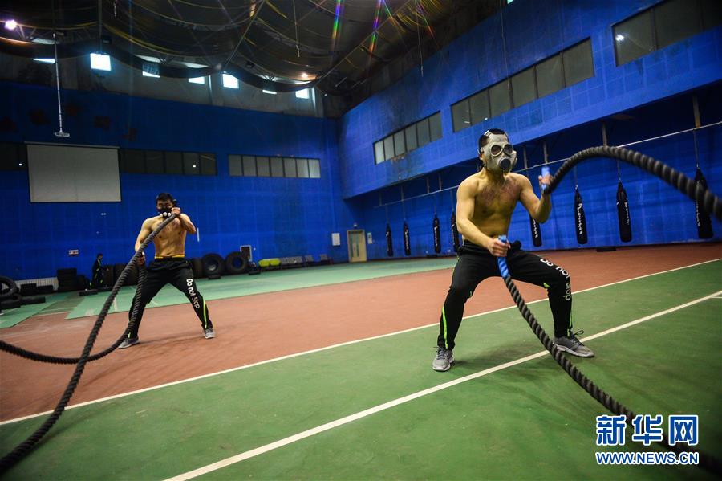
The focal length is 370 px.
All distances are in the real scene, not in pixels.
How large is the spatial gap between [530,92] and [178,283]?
49.8 feet

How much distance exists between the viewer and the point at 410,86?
20.5m

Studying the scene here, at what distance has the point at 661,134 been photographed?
12.8 meters

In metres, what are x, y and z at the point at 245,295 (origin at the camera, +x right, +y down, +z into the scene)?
(-3.16, 1.49, 10.12)

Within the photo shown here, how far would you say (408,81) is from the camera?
2058cm

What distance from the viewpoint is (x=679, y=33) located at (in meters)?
11.2

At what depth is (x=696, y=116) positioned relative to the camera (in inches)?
451

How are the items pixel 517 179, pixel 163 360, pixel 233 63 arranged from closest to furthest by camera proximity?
pixel 517 179
pixel 163 360
pixel 233 63

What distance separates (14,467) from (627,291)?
269 inches

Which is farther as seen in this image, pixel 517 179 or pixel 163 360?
pixel 163 360

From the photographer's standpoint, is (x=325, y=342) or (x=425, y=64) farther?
(x=425, y=64)

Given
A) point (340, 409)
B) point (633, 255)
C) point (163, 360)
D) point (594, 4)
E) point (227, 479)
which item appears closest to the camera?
point (227, 479)

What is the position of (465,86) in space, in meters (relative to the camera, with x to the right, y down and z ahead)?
(4.91, -7.23, 17.42)

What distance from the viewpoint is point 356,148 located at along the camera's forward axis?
25.2 m

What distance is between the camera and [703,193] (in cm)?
140

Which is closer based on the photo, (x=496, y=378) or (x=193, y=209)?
(x=496, y=378)

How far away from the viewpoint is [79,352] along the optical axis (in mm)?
4781

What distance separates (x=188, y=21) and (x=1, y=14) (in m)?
5.82

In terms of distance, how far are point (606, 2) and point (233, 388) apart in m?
16.3

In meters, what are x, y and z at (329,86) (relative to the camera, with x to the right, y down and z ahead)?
(-2.06, -10.03, 24.17)

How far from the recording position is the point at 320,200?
85.5 feet

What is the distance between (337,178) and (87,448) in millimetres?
25316

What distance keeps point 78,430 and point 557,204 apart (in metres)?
17.0
